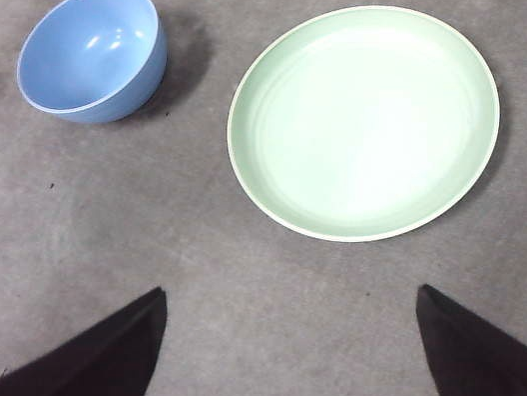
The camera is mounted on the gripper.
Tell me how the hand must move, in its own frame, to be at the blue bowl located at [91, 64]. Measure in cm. 19.2 centimeters left, then 3.0 centimeters up, then 34.6 centimeters forward
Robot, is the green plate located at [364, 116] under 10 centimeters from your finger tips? no
